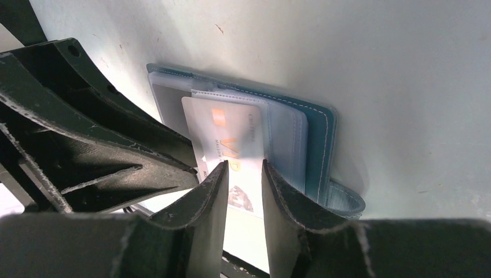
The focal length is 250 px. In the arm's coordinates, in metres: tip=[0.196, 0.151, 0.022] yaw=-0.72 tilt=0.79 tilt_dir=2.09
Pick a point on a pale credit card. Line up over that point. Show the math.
Pale credit card: pixel (231, 128)
Spot straight below the gripper: (252, 162)
Gap right in the picture ≈ -0.015 m
Gap up in the picture ≈ 0.019 m
Picture right, in the arm's axes = (cos(yaw), sin(yaw)) = (cos(-0.72), sin(-0.72)) = (0.752, -0.659)
Picture up, in the arm's axes = (-sin(yaw), cos(yaw)) = (0.659, 0.752)
Move = gap right × picture right + gap up × picture up = -0.015 × (0.752, -0.659) + 0.019 × (0.659, 0.752) = (0.001, 0.024) m
Target = tip + move = (0.196, 0.151) + (0.001, 0.024) = (0.197, 0.175) m
Distance to move = √(0.001² + 0.024²) = 0.024 m
Lined up to begin with (within 0.02 m)? 0.024 ≥ 0.02, so no
